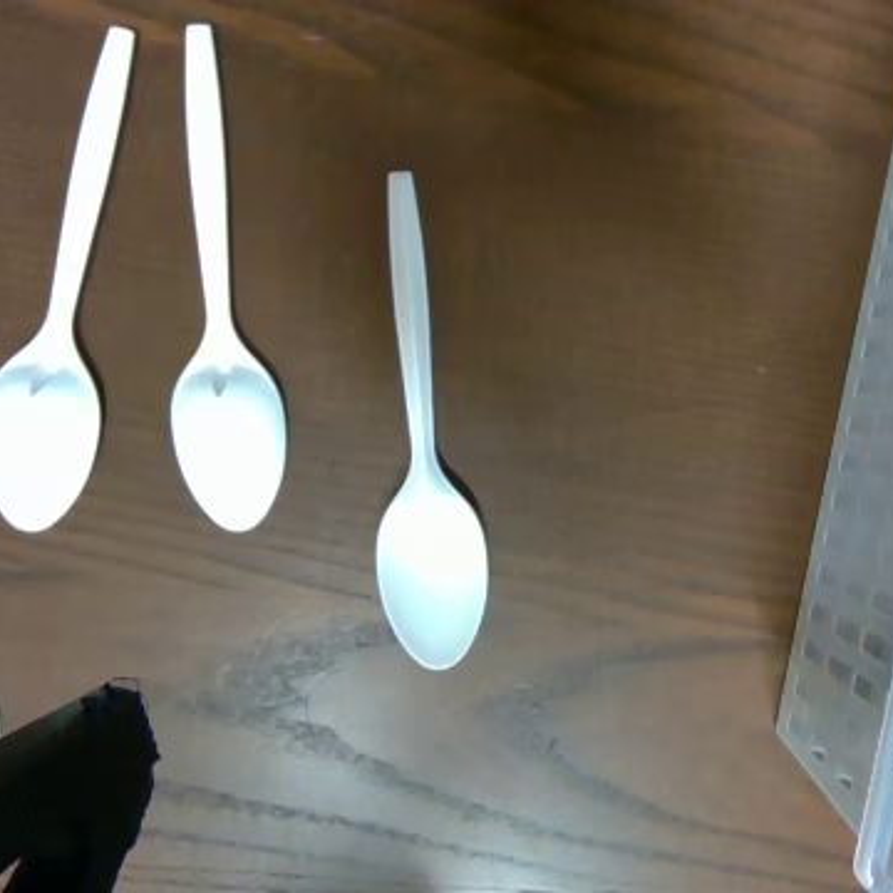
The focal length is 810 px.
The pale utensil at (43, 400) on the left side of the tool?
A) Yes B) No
A
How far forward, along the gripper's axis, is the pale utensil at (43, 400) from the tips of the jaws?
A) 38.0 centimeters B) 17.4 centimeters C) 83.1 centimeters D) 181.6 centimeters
B
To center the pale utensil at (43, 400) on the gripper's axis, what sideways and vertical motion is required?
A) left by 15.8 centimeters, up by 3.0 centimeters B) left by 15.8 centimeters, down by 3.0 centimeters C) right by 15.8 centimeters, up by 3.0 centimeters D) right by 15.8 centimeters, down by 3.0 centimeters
B
